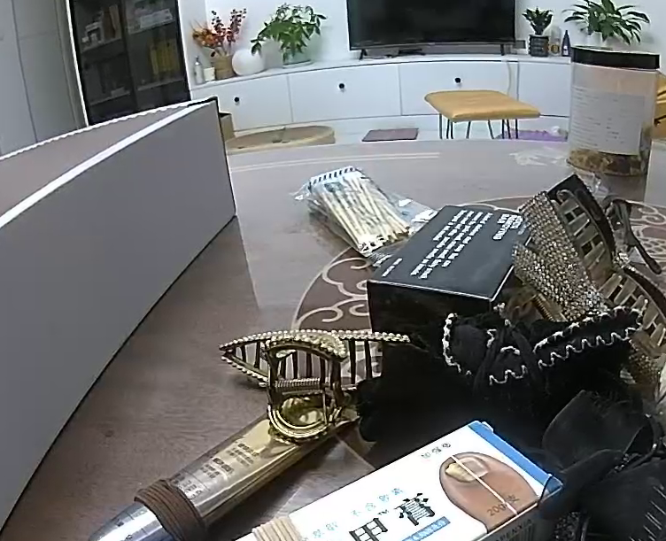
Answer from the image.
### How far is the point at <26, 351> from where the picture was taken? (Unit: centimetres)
20.9 cm.

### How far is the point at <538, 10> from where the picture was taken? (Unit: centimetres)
258.7 cm.

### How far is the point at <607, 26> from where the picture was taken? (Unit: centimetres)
249.2 cm.

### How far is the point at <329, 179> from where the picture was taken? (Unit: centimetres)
43.6 cm.

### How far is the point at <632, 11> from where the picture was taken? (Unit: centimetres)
241.3 cm.

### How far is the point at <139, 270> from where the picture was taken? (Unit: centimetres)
30.5 cm.

